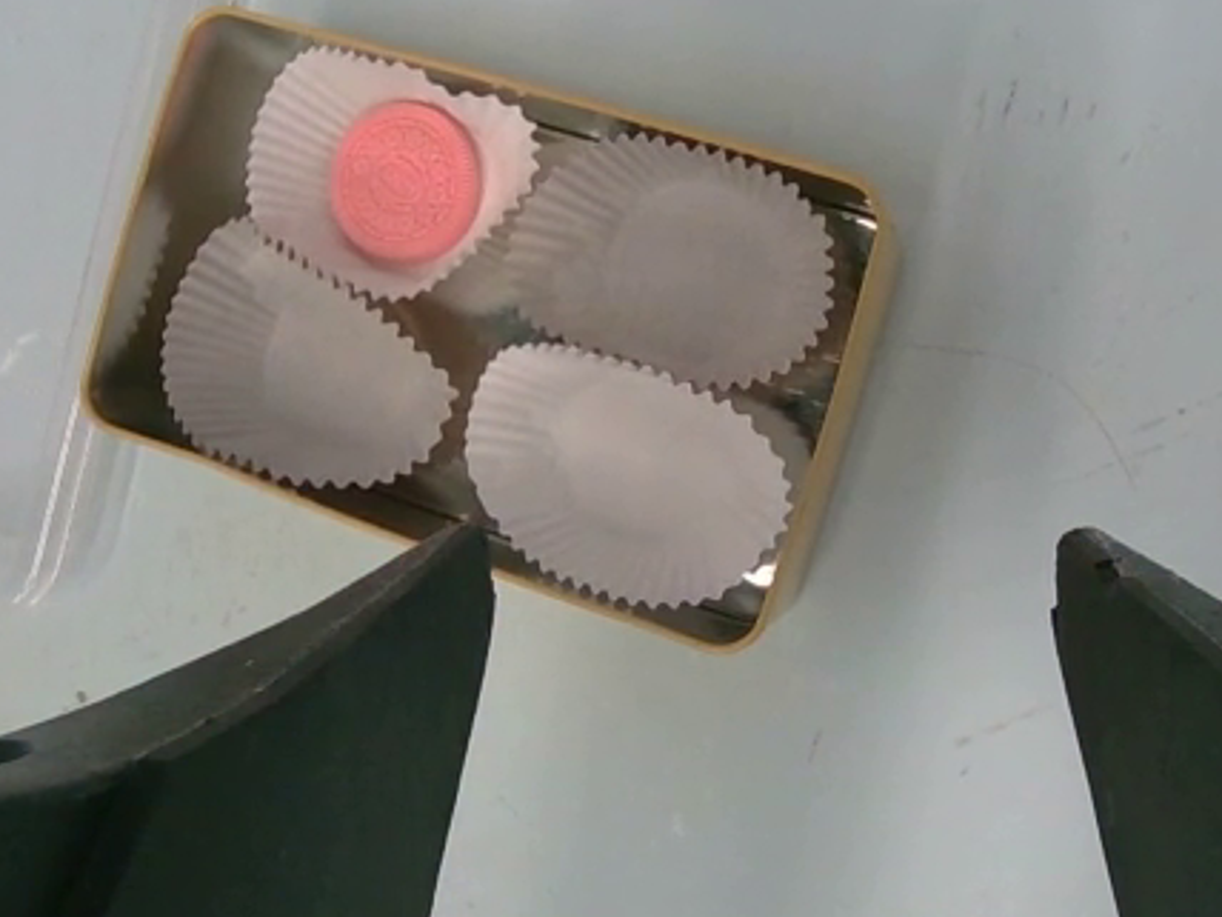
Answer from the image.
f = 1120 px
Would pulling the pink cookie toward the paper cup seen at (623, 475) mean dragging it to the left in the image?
No.

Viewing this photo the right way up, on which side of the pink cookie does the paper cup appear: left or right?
Right.

